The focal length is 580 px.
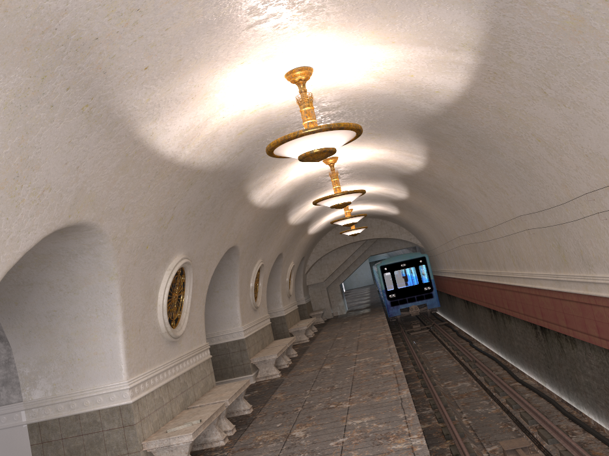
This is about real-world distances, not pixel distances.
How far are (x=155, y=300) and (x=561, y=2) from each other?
19.1 ft

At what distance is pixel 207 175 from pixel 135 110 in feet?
8.77

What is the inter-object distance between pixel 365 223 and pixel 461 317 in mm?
6357

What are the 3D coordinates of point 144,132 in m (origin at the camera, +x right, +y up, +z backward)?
(-1.47, 0.88, -5.28)

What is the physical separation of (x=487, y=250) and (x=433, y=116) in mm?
5902

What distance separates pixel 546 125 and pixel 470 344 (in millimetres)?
12455

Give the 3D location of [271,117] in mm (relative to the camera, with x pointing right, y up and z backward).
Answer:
(-402, 1366, -7101)

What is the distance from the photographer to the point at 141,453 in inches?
257

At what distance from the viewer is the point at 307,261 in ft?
82.0

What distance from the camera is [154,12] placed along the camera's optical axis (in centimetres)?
387

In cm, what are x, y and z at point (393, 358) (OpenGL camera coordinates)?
(178, -264, -1171)

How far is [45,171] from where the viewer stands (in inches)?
171

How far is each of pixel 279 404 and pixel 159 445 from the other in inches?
130

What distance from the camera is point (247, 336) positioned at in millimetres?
12708

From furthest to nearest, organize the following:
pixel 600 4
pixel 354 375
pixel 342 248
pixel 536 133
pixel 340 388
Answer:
pixel 342 248 → pixel 354 375 → pixel 340 388 → pixel 536 133 → pixel 600 4

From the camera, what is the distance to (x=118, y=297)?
21.3 ft

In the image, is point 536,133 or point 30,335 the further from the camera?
point 30,335

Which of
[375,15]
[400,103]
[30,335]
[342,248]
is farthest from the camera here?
[342,248]

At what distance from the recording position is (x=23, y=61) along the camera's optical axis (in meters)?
3.43

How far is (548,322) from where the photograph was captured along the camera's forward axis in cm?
945

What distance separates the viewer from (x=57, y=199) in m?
4.70

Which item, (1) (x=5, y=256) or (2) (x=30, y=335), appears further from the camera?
(2) (x=30, y=335)

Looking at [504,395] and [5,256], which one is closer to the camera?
[5,256]
